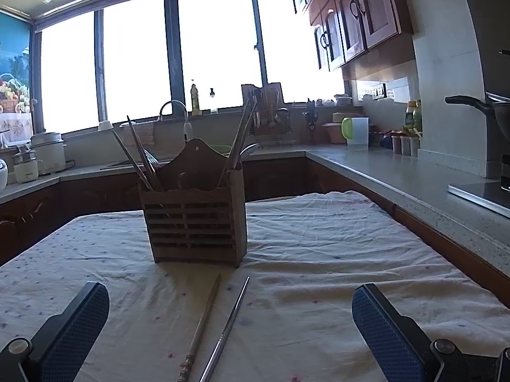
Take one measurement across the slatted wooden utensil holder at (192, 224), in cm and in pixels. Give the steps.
Actual size ≈ 19.0 cm
Opposite edges: (188, 141), (196, 261)
Apparent size = √((196 - 188)² + (261 - 141)²) = 120 px
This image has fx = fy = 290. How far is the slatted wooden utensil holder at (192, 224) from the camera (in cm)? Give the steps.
Depth = focal length · actual size / apparent size = 290 · 19.0 / 120 = 45.9 cm
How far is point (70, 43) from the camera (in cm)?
204.8
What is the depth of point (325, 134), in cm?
181.5
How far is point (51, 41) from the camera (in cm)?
203.7
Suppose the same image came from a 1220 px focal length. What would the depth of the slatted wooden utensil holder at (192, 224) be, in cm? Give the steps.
Depth = focal length · actual size / apparent size = 1220 · 19.0 / 120 = 193.2 cm
